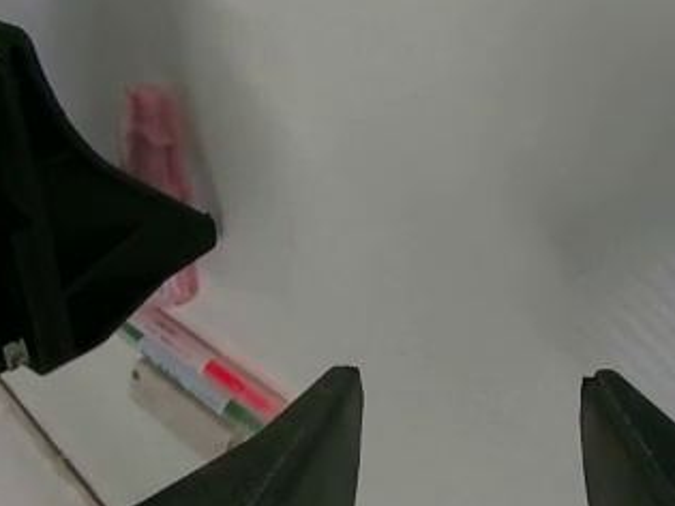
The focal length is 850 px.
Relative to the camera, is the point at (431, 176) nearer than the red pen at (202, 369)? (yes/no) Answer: yes
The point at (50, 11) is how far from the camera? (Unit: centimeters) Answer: 35.3
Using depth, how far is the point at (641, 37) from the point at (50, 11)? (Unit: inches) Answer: 9.4
